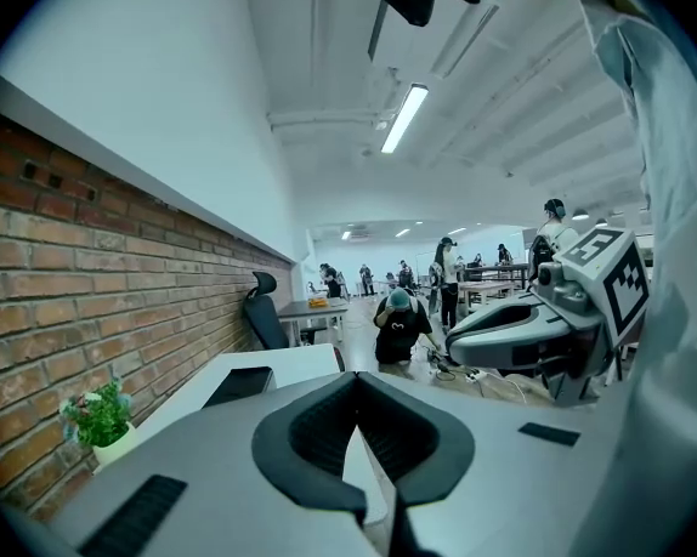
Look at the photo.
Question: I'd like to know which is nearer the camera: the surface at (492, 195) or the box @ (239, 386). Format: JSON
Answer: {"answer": "box @ (239, 386)"}

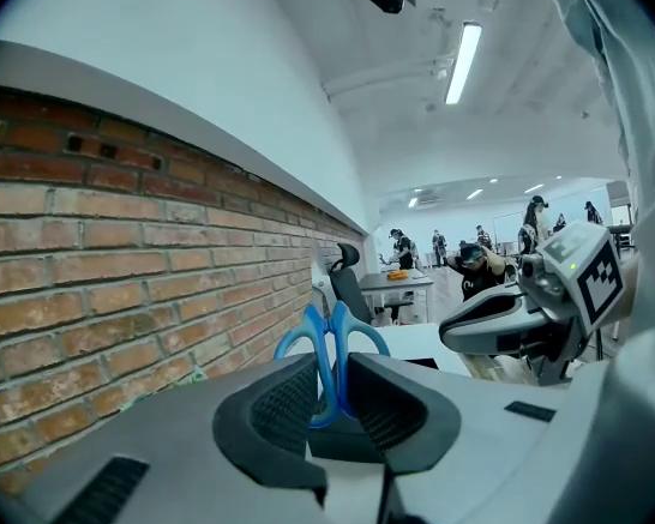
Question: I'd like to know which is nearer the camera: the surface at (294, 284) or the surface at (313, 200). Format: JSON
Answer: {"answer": "surface at (294, 284)"}

